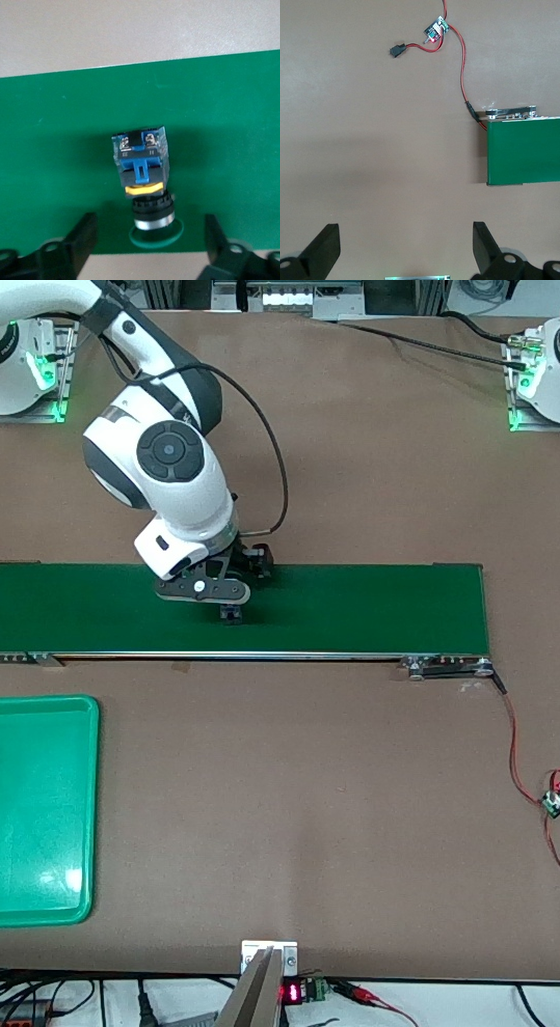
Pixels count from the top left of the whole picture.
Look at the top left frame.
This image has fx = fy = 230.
Question: What is the vertical displacement of the green-capped button at <141, 169> from the gripper axis in the gripper's own frame?
Answer: up: 0.044 meters

Question: What left-right shift would put the TCP in line with the green-capped button at <141, 169>?
Answer: left: 0.005 meters

